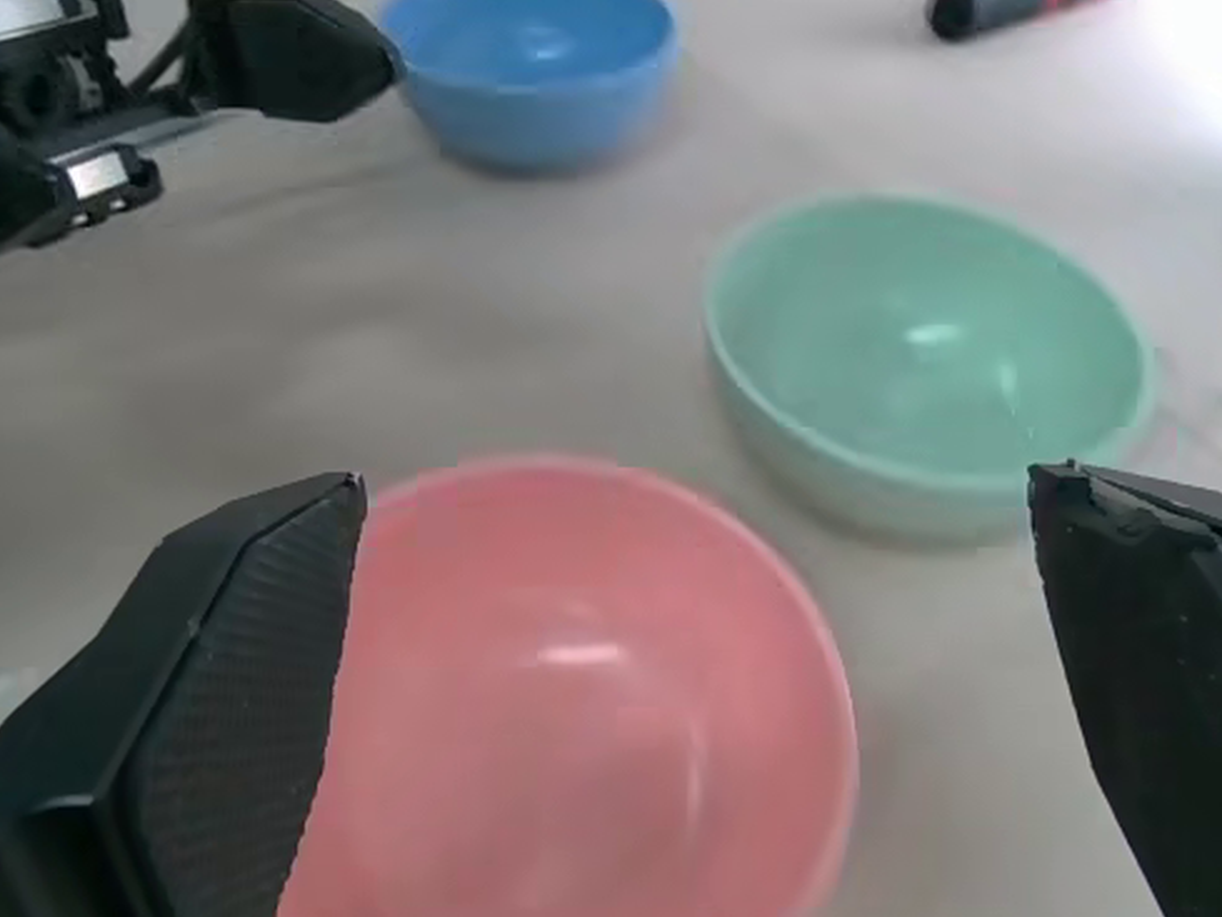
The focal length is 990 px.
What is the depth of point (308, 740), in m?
0.08
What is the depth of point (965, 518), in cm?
28.4
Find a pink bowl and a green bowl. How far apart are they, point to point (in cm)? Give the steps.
Pink bowl: at (593, 768), depth ≈ 24.2 cm
Green bowl: at (908, 351), depth ≈ 35.4 cm
Offset across the image ≈ 15.4 cm
Depth offset = 35.4 - 24.2 = 11.2 cm
Total distance = sqrt(offset across the image^2 + depth offset^2) = sqrt(15.4^2 + 11.2^2) = 19.0 cm
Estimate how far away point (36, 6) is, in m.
0.21
